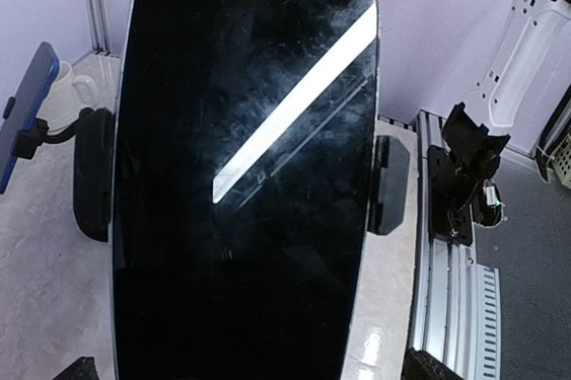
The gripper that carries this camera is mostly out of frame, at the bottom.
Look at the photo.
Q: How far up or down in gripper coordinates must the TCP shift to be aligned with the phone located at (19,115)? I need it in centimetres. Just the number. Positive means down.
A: -3.6
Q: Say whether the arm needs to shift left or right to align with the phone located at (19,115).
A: left
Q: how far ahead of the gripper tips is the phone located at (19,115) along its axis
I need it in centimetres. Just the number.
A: 22.4
